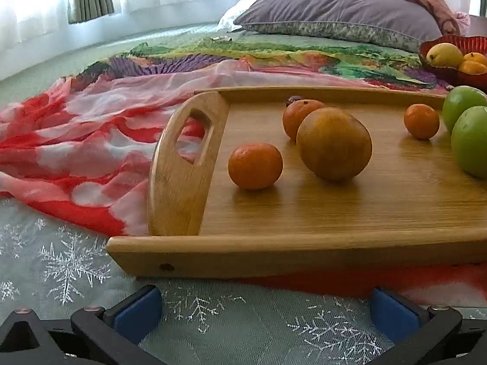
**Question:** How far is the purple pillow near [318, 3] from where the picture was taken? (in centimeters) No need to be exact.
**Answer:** ~83 cm

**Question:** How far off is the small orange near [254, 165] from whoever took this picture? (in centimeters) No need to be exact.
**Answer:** ~20 cm

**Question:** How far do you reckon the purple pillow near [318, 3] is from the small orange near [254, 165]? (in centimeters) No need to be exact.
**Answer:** ~89 cm

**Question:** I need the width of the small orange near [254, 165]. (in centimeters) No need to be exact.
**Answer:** ~3 cm

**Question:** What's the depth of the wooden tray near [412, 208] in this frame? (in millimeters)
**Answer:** ~195 mm

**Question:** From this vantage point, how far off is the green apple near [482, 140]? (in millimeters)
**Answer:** ~199 mm

